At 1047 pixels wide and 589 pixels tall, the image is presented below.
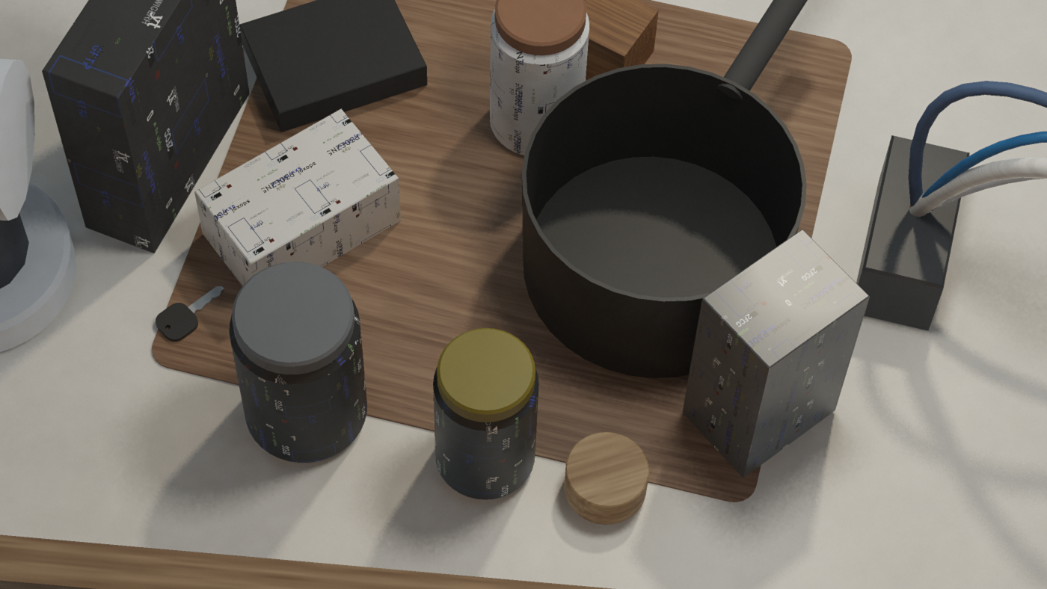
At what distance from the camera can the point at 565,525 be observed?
5.082ft

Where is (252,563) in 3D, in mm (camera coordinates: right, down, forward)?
(-111, 111, 911)

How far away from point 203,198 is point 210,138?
0.09m

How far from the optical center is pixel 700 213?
167.6cm

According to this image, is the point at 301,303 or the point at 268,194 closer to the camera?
the point at 301,303

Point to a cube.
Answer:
(619, 34)

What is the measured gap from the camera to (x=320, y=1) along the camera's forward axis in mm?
1743

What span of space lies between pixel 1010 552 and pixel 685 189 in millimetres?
366

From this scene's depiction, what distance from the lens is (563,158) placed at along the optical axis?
1654 mm

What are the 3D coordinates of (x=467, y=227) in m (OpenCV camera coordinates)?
(-0.042, -0.050, 1.670)

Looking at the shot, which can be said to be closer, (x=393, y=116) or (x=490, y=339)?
(x=490, y=339)

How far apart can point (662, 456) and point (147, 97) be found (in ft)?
1.44

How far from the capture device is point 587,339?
158.7 cm

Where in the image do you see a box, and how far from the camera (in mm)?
(772, 352), 1434 mm

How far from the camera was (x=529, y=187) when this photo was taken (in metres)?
1.61

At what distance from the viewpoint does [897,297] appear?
1604mm

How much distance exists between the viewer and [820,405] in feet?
5.12

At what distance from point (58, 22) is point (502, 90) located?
37.8cm

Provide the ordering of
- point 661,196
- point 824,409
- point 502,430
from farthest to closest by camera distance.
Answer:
point 661,196 → point 824,409 → point 502,430
